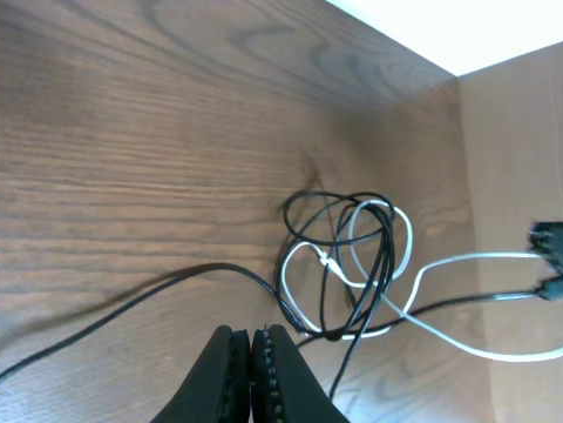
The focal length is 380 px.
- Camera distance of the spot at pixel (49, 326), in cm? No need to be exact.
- Approx. 24 cm.
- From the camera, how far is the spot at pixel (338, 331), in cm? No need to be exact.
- Approx. 47 cm.
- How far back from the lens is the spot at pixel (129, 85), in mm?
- Approx. 304 mm.
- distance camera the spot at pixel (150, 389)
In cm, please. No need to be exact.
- Approx. 29 cm.
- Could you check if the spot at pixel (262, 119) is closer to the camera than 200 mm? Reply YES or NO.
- NO.
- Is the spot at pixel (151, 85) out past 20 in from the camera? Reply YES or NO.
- NO.
